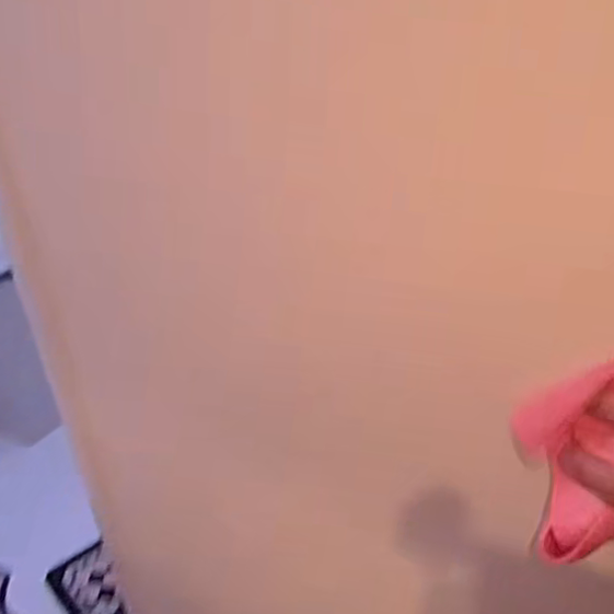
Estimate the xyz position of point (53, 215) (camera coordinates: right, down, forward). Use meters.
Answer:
(-0.206, -0.075, 0.604)

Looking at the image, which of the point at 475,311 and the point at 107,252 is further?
the point at 475,311

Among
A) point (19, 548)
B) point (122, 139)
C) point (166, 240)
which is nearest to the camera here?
point (122, 139)

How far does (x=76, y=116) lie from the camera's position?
58.4 cm

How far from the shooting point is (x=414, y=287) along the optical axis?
770mm

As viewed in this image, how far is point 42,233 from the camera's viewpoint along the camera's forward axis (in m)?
0.60

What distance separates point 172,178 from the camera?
0.67 m

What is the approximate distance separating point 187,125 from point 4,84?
0.17 m

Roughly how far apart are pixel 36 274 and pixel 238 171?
0.21 m

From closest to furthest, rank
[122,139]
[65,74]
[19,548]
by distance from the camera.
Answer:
[65,74] < [122,139] < [19,548]

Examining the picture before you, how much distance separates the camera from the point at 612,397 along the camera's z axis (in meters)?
0.33

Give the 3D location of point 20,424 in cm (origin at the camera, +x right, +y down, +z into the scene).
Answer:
(-75.8, 32.2, 194.4)

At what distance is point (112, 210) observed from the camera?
0.64 meters

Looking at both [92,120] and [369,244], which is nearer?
[92,120]

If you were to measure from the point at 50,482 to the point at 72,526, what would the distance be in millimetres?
148

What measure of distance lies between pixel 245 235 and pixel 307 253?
0.234ft

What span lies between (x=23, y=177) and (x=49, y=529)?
141.2cm

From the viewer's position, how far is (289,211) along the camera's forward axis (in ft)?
2.42

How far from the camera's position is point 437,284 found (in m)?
0.76

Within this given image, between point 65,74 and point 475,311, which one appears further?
point 475,311

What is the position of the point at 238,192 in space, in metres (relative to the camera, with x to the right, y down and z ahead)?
(-0.065, -0.116, 0.709)

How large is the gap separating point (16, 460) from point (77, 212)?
1501mm

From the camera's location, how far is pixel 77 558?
172.0 cm
